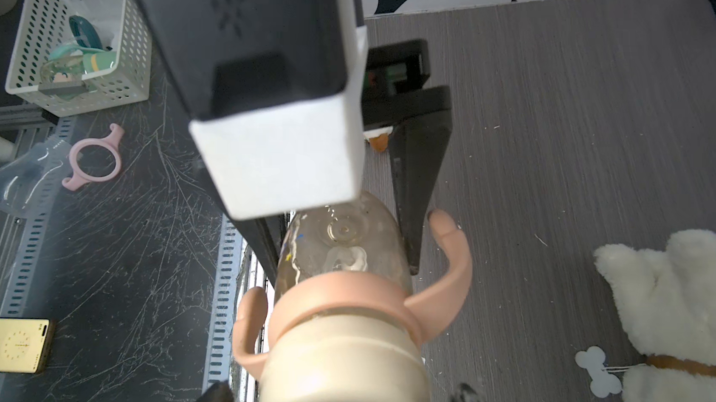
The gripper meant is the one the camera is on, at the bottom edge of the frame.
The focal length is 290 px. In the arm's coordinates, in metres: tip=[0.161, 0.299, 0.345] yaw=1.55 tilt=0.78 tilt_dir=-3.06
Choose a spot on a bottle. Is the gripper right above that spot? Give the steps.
Bottle: pixel (340, 372)
Where the gripper would land: (351, 396)
Gap right in the image ≈ -0.001 m
Gap up in the image ≈ 0.009 m
Image right, in the arm's axes = (cos(yaw), sin(yaw)) = (cos(1.55), sin(1.55)) = (0.021, 1.000)
Image up, in the arm's axes = (-sin(yaw), cos(yaw)) = (-1.000, 0.021)
Move = gap right × image right + gap up × image up = -0.001 × (0.021, 1.000) + 0.009 × (-1.000, 0.021) = (-0.009, -0.001) m
Target = tip + move = (0.161, 0.299) + (-0.009, -0.001) = (0.152, 0.298) m
Distance to move = √((-0.009)² + (-0.001)²) = 0.009 m
Lined up (within 0.02 m)? 0.009 < 0.02, so yes
